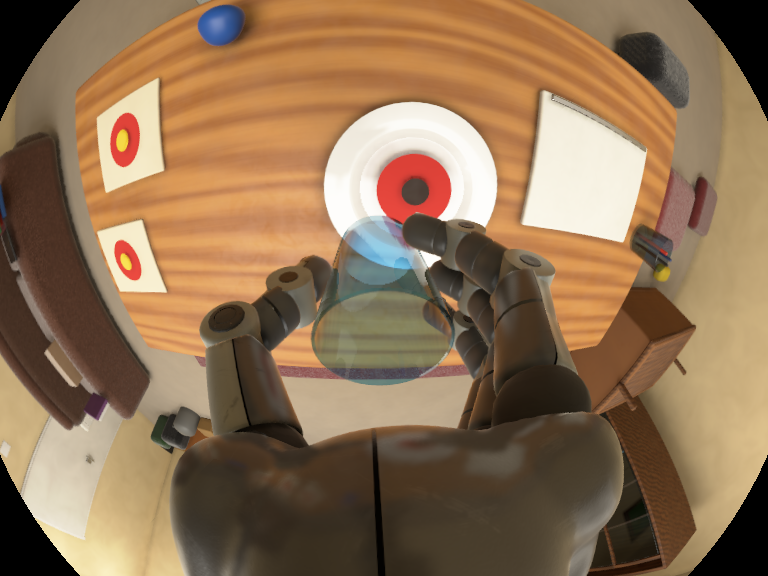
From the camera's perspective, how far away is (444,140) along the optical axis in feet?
1.00

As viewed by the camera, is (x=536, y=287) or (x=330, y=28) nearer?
(x=536, y=287)

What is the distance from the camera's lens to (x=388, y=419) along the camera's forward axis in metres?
1.66

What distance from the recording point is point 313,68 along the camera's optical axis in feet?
0.81

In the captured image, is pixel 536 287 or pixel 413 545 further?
pixel 536 287

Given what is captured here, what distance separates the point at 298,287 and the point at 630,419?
102.10 inches

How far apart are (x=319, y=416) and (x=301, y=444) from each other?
6.034 ft

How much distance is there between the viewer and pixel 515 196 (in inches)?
14.32

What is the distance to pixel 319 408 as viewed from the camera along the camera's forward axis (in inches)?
60.90

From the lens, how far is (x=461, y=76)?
25.8 cm

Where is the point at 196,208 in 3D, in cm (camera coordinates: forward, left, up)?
(34.2, 32.9, 14.0)

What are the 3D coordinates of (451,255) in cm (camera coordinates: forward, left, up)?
(12.2, -3.4, 1.6)

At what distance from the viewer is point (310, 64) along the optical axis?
0.792ft

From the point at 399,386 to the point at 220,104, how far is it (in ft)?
4.88

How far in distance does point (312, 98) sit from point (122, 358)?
2.14m

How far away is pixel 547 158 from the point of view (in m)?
0.31

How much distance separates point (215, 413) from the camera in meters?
0.06

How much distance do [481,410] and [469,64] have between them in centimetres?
41.0

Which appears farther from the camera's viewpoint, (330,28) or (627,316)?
(627,316)

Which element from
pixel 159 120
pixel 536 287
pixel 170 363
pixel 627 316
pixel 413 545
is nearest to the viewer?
pixel 413 545

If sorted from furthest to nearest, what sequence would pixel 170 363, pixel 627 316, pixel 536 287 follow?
1. pixel 170 363
2. pixel 627 316
3. pixel 536 287

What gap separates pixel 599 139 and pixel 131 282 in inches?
41.39

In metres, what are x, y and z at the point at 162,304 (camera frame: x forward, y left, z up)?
(0.451, 0.544, -0.041)
